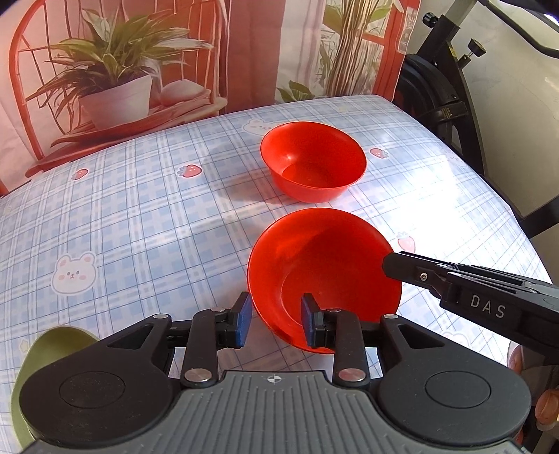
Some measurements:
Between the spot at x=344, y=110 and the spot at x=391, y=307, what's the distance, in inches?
15.2 in
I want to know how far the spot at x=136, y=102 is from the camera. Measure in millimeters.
390 mm
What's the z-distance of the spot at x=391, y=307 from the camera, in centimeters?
17.3 cm
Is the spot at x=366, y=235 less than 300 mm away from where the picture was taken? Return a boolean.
True
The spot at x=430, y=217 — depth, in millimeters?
299 mm
